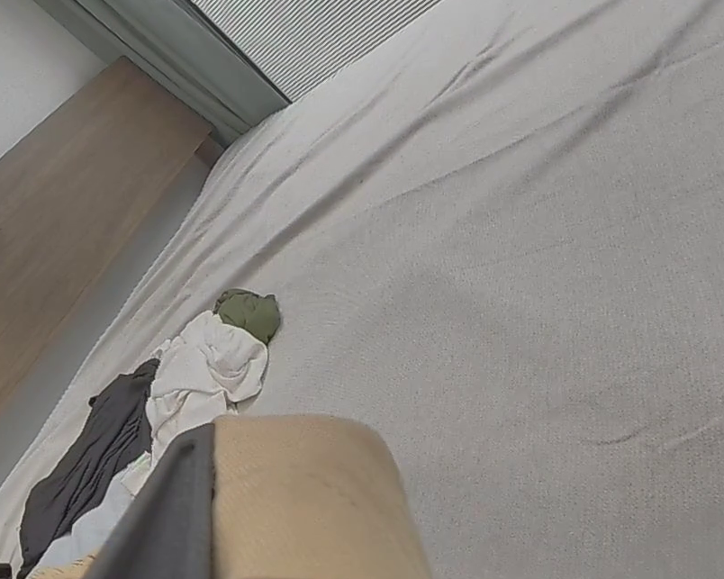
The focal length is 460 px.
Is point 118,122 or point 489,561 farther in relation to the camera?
point 118,122

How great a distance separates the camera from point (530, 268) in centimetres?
37.1

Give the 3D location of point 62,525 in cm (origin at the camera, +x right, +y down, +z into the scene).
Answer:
(-34.5, 31.6, 48.5)

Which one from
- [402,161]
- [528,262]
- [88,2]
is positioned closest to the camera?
[528,262]

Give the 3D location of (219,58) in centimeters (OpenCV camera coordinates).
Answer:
(-39.0, -66.4, 119.0)

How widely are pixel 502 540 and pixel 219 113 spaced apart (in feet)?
4.519

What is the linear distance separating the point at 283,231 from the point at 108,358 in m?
0.484

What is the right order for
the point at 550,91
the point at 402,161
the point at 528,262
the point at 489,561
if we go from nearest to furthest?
the point at 489,561 < the point at 528,262 < the point at 550,91 < the point at 402,161

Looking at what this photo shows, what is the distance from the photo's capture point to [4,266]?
0.853 metres

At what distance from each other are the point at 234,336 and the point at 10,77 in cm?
114.4

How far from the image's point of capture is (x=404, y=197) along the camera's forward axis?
0.550m

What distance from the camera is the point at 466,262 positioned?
1.391 feet

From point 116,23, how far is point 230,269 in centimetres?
94.6

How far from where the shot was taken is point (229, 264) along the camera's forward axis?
0.775 metres

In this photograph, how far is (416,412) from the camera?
36.2cm

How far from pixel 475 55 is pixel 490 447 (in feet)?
1.845

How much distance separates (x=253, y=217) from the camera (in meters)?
0.850

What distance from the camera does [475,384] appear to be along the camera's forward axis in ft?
1.129

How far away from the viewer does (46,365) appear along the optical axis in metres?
0.907

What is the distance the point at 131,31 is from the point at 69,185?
1.697ft

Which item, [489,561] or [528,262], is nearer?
[489,561]

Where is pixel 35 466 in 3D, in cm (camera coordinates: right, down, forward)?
(-55.3, 35.1, 69.5)

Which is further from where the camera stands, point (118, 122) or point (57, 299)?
point (118, 122)
